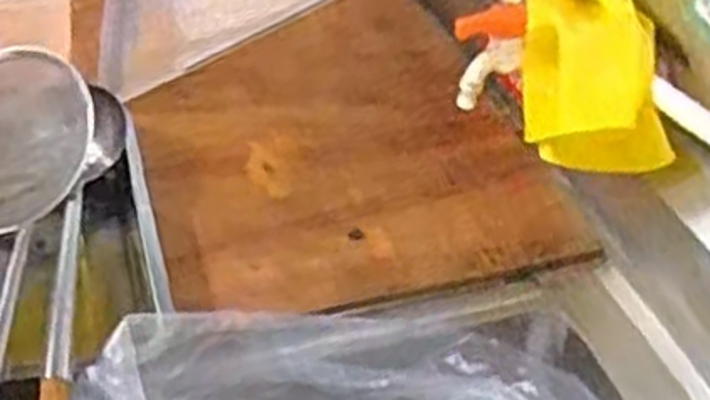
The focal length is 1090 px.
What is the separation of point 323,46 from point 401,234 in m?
0.252

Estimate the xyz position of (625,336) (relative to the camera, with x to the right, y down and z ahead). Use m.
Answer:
(0.225, 0.114, 0.913)

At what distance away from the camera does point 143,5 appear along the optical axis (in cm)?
117.9

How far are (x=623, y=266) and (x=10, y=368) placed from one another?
1.681ft

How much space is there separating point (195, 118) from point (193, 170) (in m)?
0.069

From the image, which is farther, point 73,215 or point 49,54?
point 49,54

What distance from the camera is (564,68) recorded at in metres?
0.875

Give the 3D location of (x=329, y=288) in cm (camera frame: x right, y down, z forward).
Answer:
(-2.1, 7.5, 92.5)

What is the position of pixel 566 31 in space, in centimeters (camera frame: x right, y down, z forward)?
(17.1, -13.6, 89.3)

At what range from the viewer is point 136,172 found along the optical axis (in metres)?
0.947

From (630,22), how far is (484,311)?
10.33 inches

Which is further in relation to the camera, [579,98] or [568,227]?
[568,227]

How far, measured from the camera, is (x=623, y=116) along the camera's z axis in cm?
83.8

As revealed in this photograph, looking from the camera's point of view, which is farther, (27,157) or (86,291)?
(27,157)

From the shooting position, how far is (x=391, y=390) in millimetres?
898

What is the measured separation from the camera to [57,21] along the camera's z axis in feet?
3.319

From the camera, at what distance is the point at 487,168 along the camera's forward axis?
1.031 m

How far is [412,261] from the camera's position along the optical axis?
0.943 metres

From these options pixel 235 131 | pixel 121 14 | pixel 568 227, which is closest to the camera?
pixel 568 227

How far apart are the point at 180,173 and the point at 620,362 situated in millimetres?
426

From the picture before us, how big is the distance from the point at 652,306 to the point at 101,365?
0.469 meters

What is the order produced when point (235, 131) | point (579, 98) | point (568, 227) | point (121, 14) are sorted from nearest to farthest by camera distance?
point (579, 98) < point (568, 227) < point (235, 131) < point (121, 14)

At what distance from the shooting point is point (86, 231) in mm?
940
